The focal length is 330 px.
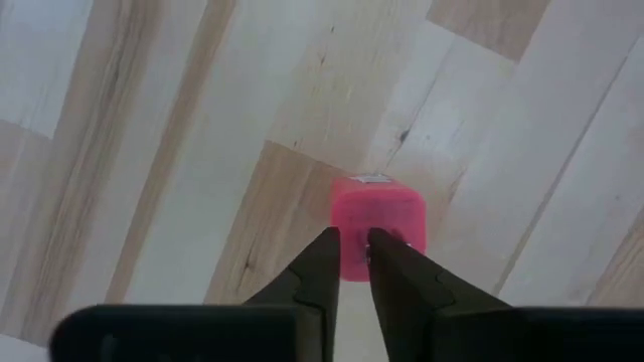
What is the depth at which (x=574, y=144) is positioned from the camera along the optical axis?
150mm

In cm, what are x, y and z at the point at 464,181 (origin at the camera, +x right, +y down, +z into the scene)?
(6.6, -0.1, 15.2)

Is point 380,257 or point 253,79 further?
point 253,79

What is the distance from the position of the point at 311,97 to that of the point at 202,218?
7.7 centimetres

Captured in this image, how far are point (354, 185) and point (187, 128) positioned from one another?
0.268 feet

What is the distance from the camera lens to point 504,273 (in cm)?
16.1

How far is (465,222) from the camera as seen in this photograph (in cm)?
15.6

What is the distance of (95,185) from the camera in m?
0.15

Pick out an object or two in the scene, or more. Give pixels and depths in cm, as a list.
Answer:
- pink block [378,223]: 11.3 cm

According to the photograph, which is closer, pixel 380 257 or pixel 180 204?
pixel 380 257

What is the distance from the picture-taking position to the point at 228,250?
15.8cm

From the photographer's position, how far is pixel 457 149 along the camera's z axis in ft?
0.49

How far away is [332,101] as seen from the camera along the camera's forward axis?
14.6 cm

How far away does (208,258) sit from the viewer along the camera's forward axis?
0.16 meters

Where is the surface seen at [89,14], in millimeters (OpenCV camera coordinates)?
(-101, -72, 139)

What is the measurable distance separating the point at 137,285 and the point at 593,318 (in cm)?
17.9

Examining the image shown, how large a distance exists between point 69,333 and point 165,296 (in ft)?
0.47
